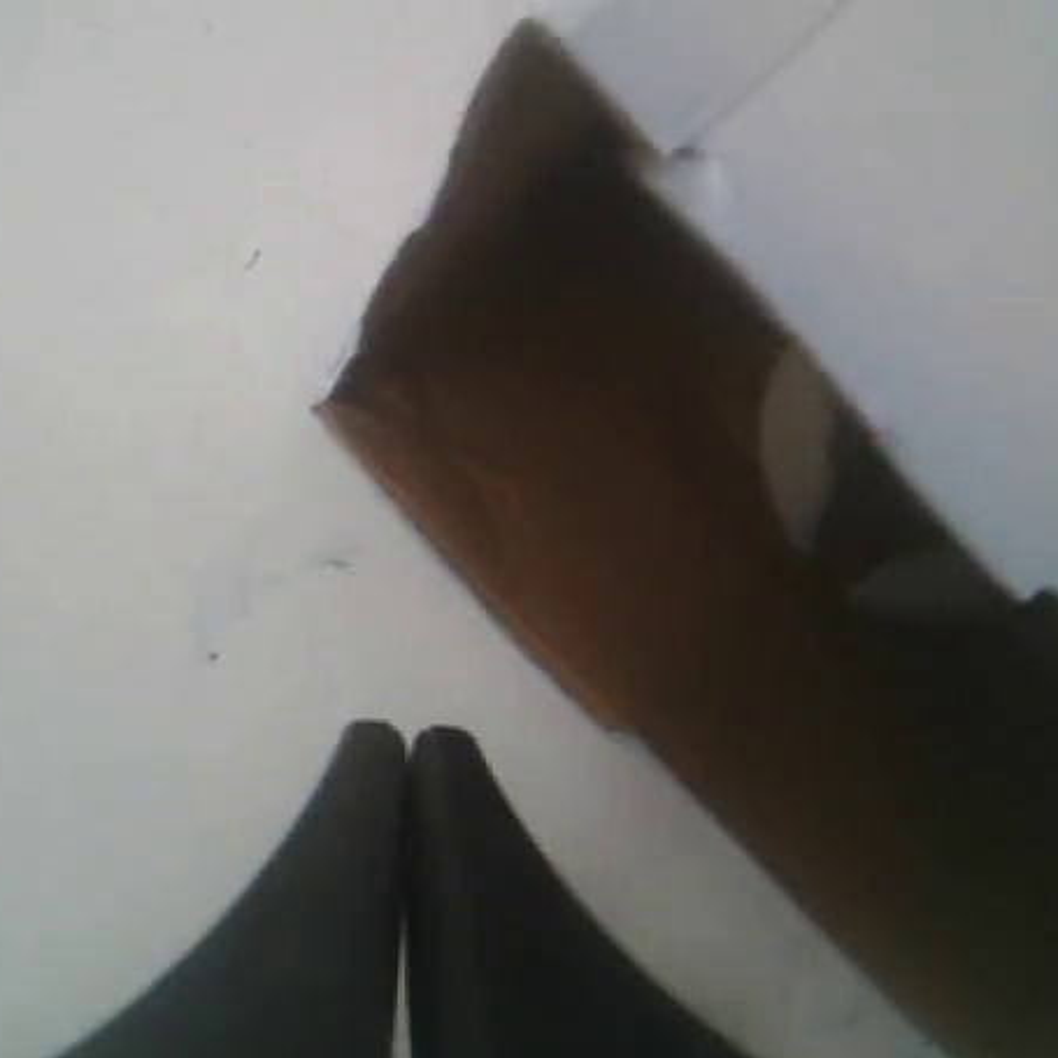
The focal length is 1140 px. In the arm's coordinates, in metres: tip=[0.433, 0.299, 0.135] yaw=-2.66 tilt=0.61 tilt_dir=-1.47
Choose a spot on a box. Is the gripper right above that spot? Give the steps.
Box: at (656, 475)
Where the gripper would land: (242, 779)
Gap right in the picture ≈ 0.094 m
Gap up in the picture ≈ 0.072 m
Picture right, in the arm's axes = (cos(yaw), sin(yaw)) = (cos(-2.66), sin(-2.66)) = (-0.886, -0.463)
Picture up, in the arm's axes = (-sin(yaw), cos(yaw)) = (0.463, -0.886)
Move = gap right · picture right + gap up · picture up = 0.094 · (-0.886, -0.463) + 0.072 · (0.463, -0.886) = (-0.050, -0.107) m
New position = tip + move = (0.433, 0.299) + (-0.050, -0.107) = (0.383, 0.192) m
Distance to move = √((-0.050)² + (-0.107)²) = 0.118 m
Lined up (within 0.02 m)? 0.118 ≥ 0.02, so no
